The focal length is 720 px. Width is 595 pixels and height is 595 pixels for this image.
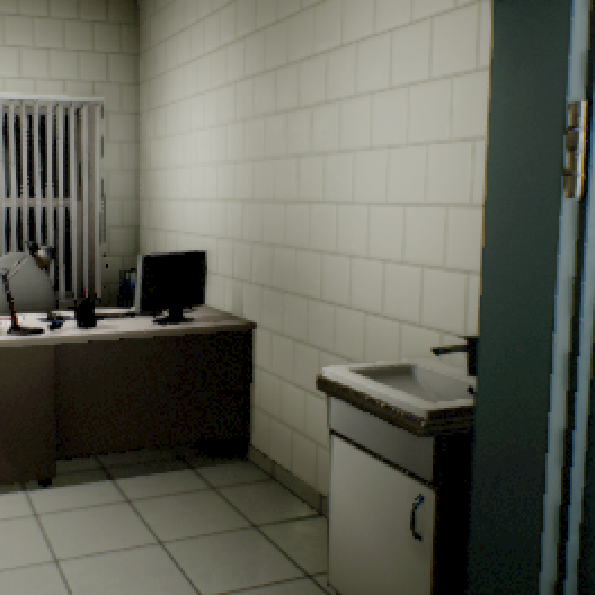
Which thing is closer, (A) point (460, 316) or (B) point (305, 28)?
(A) point (460, 316)

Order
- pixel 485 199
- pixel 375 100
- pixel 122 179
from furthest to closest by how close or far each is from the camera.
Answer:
pixel 122 179 → pixel 375 100 → pixel 485 199

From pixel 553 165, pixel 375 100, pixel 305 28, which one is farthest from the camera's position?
pixel 305 28

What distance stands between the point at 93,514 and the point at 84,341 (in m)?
0.91

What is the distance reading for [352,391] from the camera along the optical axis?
265 cm

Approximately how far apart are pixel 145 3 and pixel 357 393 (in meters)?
4.48

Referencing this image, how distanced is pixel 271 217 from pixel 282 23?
106 centimetres

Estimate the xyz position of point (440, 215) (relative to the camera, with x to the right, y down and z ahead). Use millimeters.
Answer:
(537, -332, 3009)

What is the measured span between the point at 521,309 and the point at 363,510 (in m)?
1.36

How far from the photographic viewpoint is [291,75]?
3.89 metres

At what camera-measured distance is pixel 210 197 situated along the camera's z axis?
16.0 feet

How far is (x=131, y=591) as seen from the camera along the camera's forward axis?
2.98 m

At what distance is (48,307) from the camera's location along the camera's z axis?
17.0 ft

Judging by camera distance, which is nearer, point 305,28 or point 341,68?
point 341,68

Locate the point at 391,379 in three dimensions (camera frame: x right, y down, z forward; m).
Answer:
(0.33, 0.31, 2.93)

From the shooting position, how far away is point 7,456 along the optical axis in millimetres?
3770

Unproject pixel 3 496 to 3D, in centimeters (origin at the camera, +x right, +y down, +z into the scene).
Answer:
(-161, 109, 375)

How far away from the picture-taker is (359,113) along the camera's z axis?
3414mm

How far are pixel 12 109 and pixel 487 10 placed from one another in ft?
13.0

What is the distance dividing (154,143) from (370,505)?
394 cm

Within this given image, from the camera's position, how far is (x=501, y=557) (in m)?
1.74

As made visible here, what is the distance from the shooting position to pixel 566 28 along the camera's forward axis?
1.50 metres

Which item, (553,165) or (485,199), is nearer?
(553,165)
